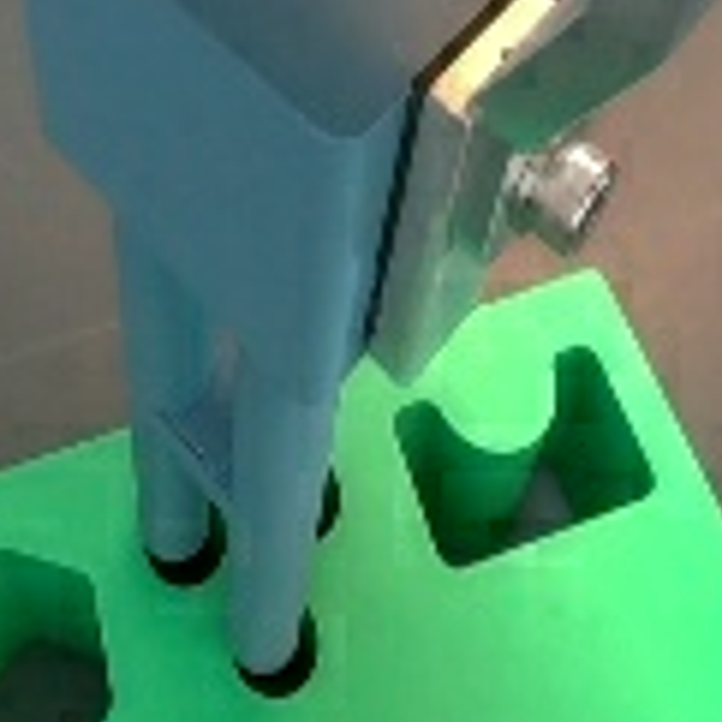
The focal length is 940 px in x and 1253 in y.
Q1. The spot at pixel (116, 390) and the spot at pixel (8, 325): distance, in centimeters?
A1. Straight-line distance, the spot at pixel (116, 390) to the spot at pixel (8, 325): 4.7 cm.

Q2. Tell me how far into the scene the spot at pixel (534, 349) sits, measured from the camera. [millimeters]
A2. From the viewpoint of this photo, the spot at pixel (534, 349) is 281 mm away.

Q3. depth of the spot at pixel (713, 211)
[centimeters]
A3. From the viewpoint of this photo, the spot at pixel (713, 211) is 37.7 cm away.

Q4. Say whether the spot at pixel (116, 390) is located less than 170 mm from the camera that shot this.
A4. no

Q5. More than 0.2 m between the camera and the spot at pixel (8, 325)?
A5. yes

